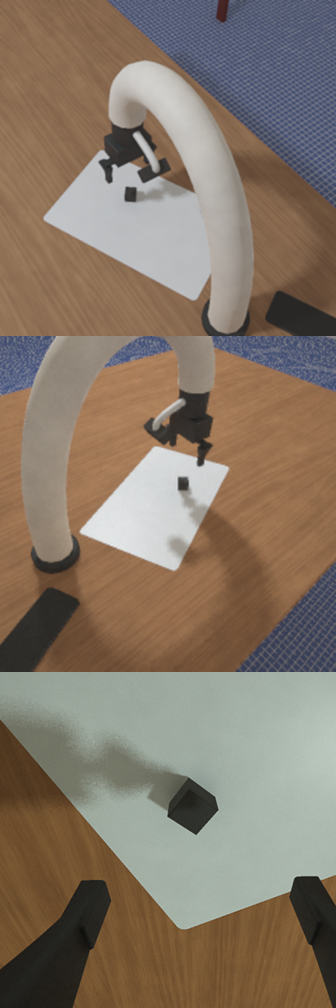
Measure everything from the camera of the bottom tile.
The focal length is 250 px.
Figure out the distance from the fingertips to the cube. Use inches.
2.8
